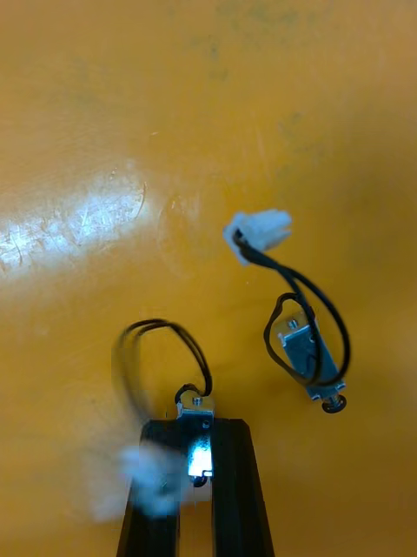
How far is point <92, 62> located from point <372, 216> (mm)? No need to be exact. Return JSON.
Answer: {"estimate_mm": 85}
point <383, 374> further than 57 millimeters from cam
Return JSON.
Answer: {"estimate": true}
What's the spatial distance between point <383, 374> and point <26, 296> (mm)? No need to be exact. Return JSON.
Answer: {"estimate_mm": 108}
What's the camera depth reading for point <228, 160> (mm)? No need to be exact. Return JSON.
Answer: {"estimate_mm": 91}
